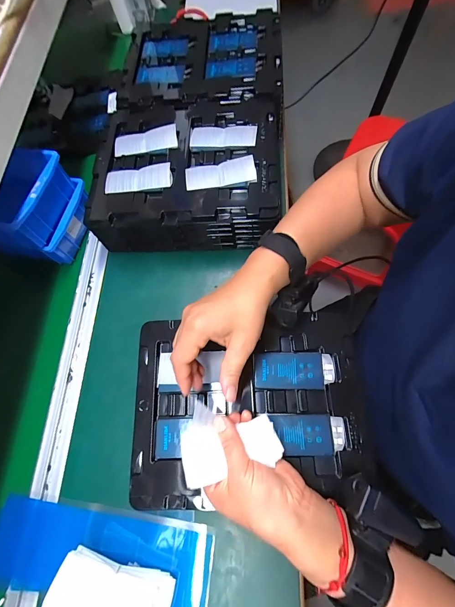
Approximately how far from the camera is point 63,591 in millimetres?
297

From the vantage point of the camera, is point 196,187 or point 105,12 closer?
point 196,187

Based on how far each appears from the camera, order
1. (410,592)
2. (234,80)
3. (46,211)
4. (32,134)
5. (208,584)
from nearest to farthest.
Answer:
(410,592)
(208,584)
(46,211)
(234,80)
(32,134)

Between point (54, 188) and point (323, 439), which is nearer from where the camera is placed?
point (323, 439)

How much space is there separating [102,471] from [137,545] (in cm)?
10.0

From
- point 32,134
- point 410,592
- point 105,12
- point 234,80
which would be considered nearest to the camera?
point 410,592

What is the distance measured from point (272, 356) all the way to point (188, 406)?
12.2 cm

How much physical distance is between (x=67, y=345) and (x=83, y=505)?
0.698 ft

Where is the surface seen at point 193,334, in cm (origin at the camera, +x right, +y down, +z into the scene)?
(-3.3, 3.0, 28.2)

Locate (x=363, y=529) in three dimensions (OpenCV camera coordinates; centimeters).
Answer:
(11.9, 19.7, 26.5)

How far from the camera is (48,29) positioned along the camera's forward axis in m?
0.414

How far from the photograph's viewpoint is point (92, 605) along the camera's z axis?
0.297 m

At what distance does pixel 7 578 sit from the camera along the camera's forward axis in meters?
0.352

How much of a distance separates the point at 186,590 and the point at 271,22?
866 mm

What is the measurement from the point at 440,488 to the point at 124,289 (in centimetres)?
43.9

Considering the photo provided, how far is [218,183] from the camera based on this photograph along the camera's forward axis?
16.67 inches

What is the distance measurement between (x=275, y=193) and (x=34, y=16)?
1.297 feet

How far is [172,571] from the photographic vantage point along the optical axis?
1.128 ft

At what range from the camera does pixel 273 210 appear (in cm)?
40.3

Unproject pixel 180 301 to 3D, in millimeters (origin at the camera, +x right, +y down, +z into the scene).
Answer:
(-72, -3, 459)

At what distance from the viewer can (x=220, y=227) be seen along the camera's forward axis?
423 millimetres

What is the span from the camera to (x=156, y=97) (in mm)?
491

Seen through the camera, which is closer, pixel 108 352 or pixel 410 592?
pixel 410 592
